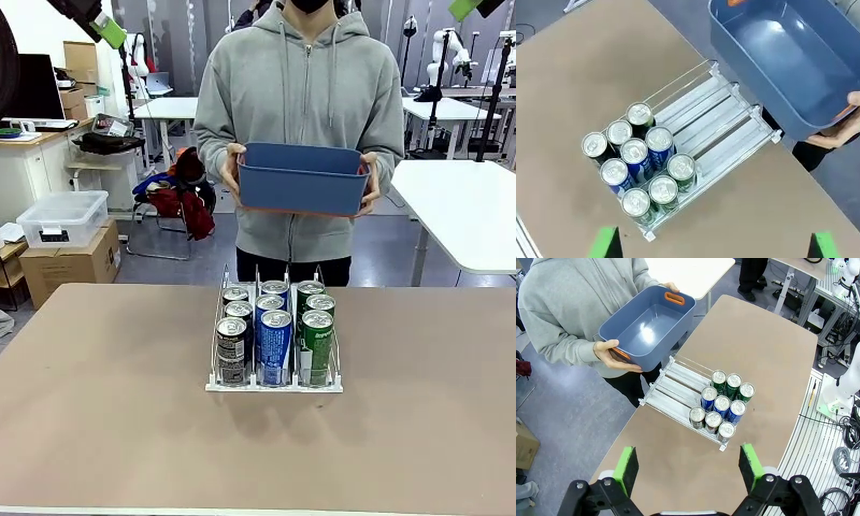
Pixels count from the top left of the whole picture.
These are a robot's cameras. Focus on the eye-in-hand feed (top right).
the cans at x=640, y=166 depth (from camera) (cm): 65.2
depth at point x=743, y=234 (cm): 71.2
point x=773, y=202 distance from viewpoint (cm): 73.9
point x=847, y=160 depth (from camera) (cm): 173.5
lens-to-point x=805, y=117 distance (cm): 55.6
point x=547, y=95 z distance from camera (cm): 85.4
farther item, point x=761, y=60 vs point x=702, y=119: point x=702, y=119
